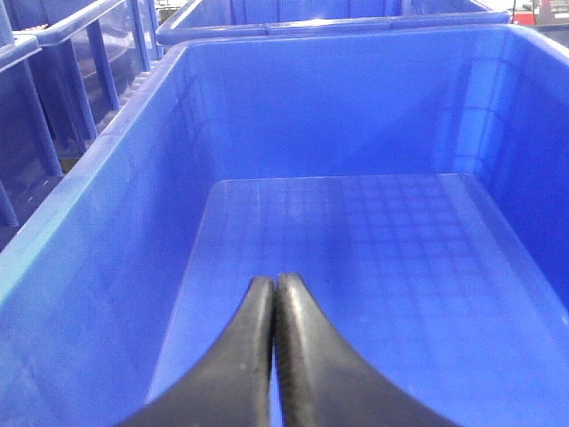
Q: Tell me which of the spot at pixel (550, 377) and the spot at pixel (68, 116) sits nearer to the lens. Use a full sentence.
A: Of the spot at pixel (550, 377) and the spot at pixel (68, 116), the lower depth value goes to the spot at pixel (550, 377).
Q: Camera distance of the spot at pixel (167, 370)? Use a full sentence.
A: The distance between the lens and the spot at pixel (167, 370) is 30 cm.
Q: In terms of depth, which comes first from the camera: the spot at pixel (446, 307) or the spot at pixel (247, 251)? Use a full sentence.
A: Comparing how far the spot at pixel (446, 307) and the spot at pixel (247, 251) are from the camera, the nearer is the spot at pixel (446, 307).
